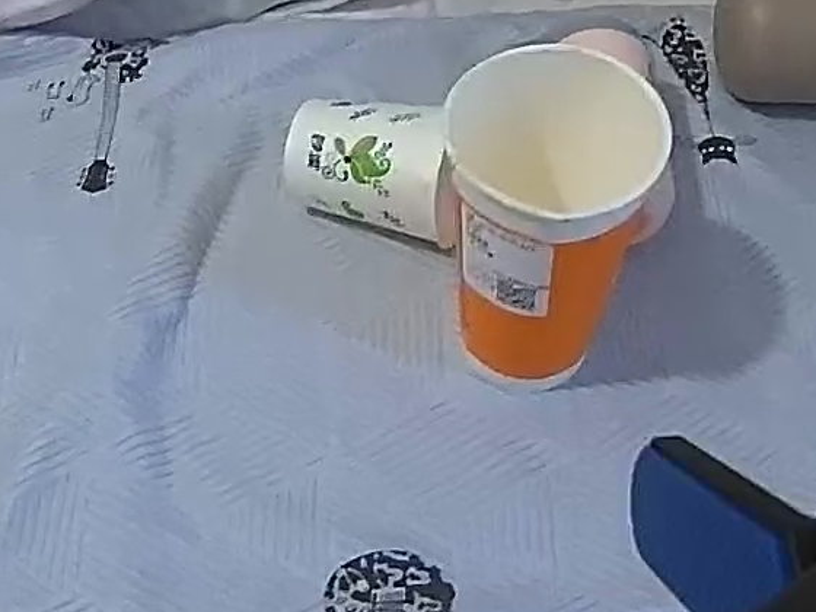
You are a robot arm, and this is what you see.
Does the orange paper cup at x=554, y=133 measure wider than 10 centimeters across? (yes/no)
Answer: No
